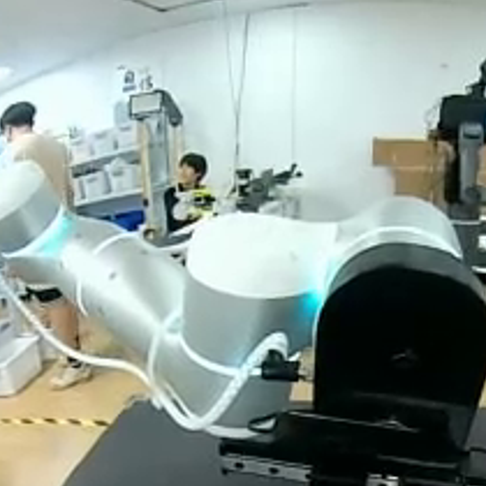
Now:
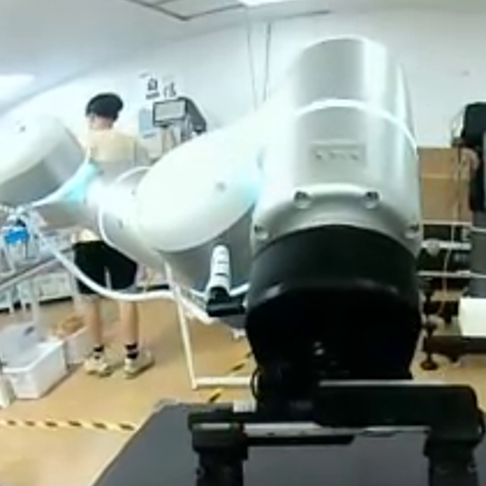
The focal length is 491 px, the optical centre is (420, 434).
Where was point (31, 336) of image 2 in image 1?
[6, 332]
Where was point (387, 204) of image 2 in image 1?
moved
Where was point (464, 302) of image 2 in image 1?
hidden
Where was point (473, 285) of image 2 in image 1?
hidden
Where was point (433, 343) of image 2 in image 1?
hidden
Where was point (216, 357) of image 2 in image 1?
hidden
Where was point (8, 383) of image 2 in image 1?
out of view
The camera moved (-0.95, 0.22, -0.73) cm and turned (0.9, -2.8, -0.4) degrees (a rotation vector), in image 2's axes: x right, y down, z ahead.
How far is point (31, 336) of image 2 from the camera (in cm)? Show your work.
In image 1: (6, 332)
Lens distortion: too large to triangulate
Depth by eye ≈ 266.5 cm
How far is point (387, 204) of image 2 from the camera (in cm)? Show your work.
In image 1: it moved, so can't triangulate
Depth by eye ≈ 18.9 cm
